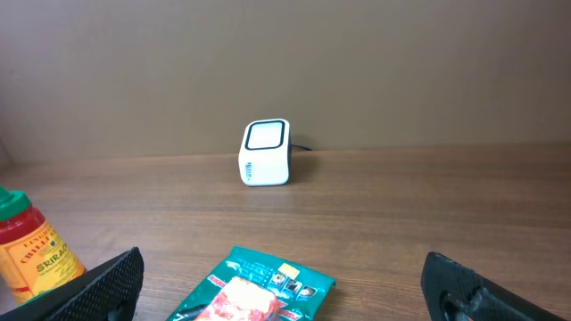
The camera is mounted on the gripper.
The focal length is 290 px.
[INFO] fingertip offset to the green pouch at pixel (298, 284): 15 mm right, 167 mm down, 143 mm forward
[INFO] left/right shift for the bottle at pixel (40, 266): 229 mm left
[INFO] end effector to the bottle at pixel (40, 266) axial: 130 mm
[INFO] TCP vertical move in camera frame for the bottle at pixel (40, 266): down
